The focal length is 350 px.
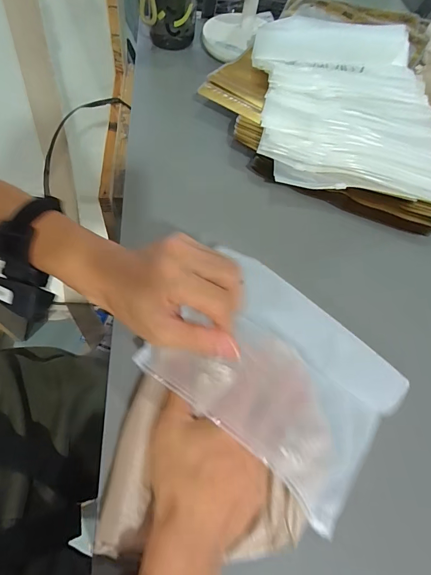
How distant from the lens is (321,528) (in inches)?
12.55

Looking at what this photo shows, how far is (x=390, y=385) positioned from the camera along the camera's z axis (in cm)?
36.4

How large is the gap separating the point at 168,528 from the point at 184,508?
1.6cm

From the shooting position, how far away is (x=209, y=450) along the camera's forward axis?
29.4 centimetres

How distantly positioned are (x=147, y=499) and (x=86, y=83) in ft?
2.134

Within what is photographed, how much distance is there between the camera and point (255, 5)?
0.536m

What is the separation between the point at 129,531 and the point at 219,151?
0.449 meters

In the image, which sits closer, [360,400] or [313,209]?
[360,400]

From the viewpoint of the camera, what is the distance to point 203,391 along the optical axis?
1.044 feet

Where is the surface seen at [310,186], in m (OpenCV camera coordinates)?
(0.120, -0.134, 0.450)

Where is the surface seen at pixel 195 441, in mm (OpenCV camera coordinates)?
(-19, 120, 296)

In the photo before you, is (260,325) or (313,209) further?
(313,209)

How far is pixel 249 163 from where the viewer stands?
0.480 m

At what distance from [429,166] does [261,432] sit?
1.239 feet

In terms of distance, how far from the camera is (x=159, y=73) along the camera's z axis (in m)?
0.549

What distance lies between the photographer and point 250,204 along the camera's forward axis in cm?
47.0

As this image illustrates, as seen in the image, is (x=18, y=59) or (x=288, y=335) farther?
(x=18, y=59)

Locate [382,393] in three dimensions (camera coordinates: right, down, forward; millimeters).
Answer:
(155, 96, 363)

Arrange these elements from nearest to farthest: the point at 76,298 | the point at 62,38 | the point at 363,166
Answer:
the point at 363,166
the point at 62,38
the point at 76,298

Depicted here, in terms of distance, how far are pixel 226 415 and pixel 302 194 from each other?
11.73 inches

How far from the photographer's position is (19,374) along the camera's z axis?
449 mm

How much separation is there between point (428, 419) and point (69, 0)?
2.448ft

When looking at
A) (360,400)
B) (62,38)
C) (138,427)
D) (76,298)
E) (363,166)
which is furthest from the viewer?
(76,298)
